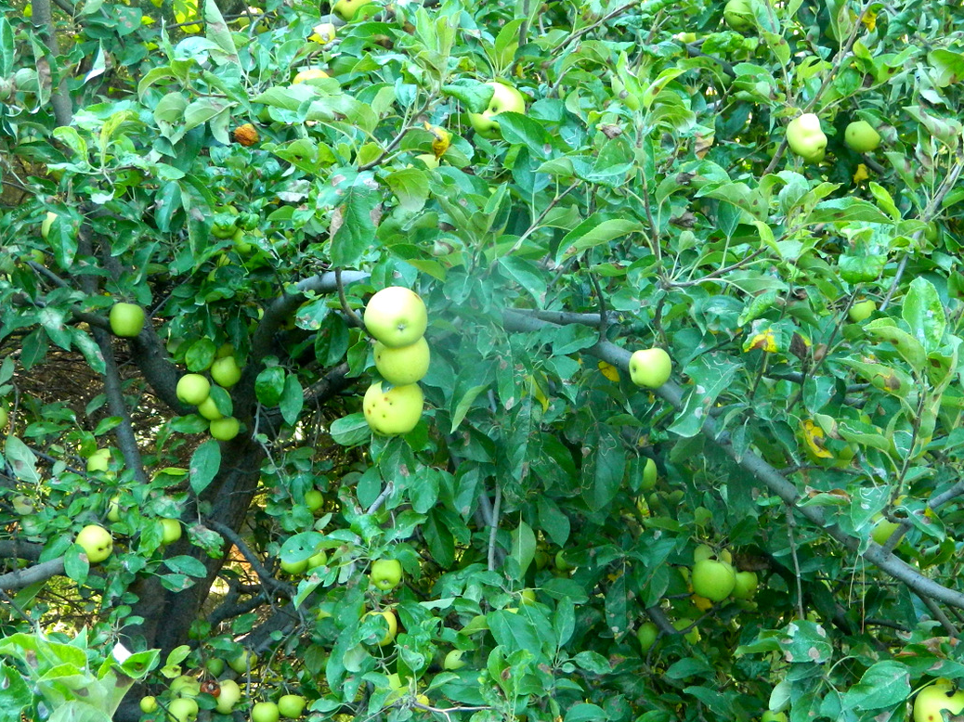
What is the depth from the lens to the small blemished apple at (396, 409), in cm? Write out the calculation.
Edges: (362, 408), (422, 408)
Physical span parallel to the image plane ≈ 6.4 cm
Apparent span = 422 - 362 = 60 px
Focal length ≈ 1760 px
Depth = focal length * physical span / apparent span = 1760 * 6.4 / 60 = 187.7 cm
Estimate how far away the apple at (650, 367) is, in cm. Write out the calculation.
Edges: (628, 367), (671, 367)
Physical span parallel to the image plane ≈ 6.0 cm
Apparent span = 671 - 628 = 43 px
Depth = focal length * physical span / apparent span = 1760 * 6.0 / 43 = 245.6 cm
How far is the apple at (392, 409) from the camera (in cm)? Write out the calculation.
Edges: (362, 409), (422, 409)
Physical span parallel to the image plane ≈ 6.4 cm
Apparent span = 422 - 362 = 60 px
Depth = focal length * physical span / apparent span = 1760 * 6.4 / 60 = 187.7 cm
